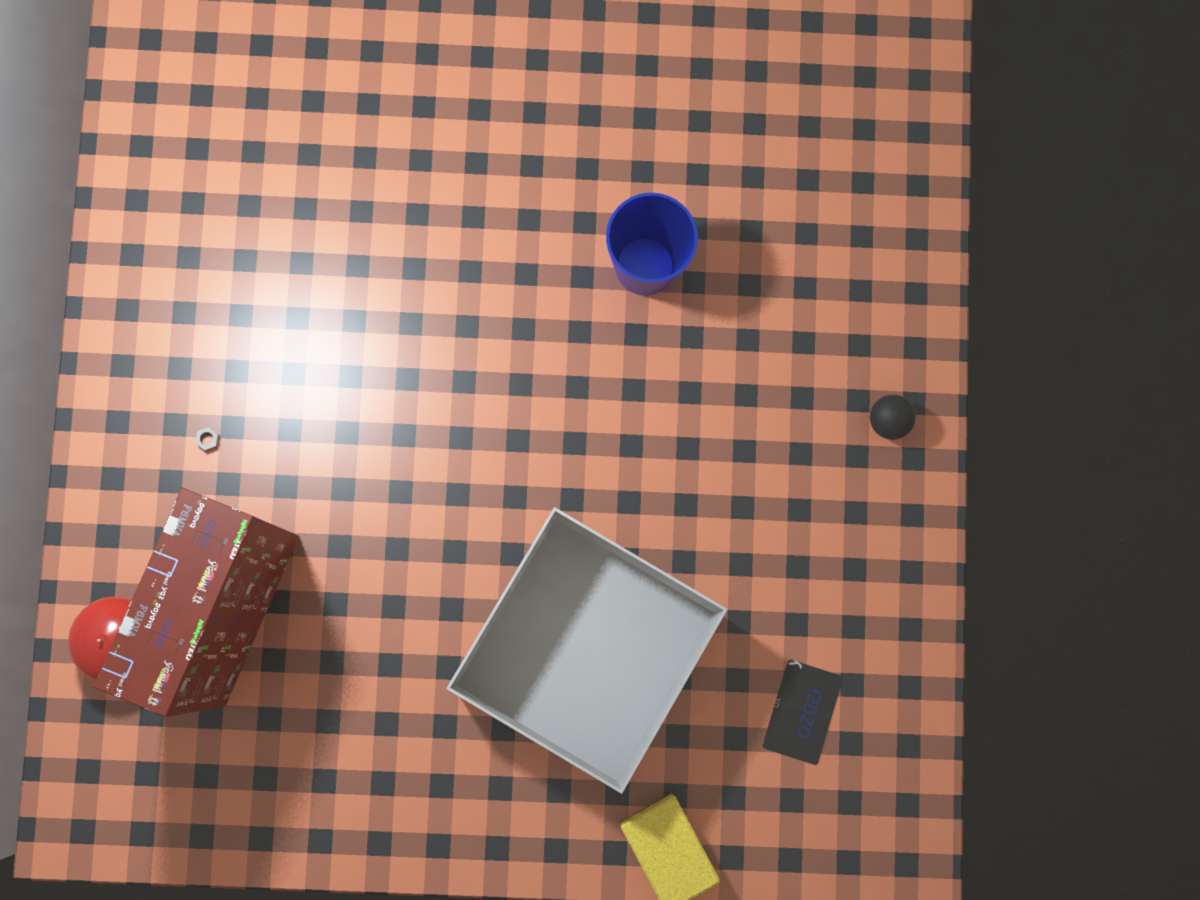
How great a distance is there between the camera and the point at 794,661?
1.407 metres

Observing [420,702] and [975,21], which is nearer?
[420,702]

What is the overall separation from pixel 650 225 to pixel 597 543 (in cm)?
30.3

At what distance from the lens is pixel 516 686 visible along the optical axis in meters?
1.395

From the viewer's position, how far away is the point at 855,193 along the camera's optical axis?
146.8 centimetres

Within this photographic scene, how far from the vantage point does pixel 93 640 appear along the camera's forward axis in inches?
52.02

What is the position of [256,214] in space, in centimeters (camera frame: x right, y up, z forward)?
(-32.9, 22.6, 144.8)

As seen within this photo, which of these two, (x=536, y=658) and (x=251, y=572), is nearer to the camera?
(x=251, y=572)

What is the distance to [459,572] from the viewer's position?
4.624ft

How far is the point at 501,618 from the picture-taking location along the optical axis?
140.2 centimetres

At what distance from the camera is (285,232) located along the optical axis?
144.6cm

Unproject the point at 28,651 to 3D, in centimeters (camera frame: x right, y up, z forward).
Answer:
(-60.4, -21.3, 159.6)

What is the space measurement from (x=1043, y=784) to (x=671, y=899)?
1.131 m

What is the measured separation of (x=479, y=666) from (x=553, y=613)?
3.30 inches

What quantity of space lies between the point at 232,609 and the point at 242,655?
129 mm

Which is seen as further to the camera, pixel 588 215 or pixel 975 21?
pixel 975 21

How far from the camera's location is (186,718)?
138.5 centimetres
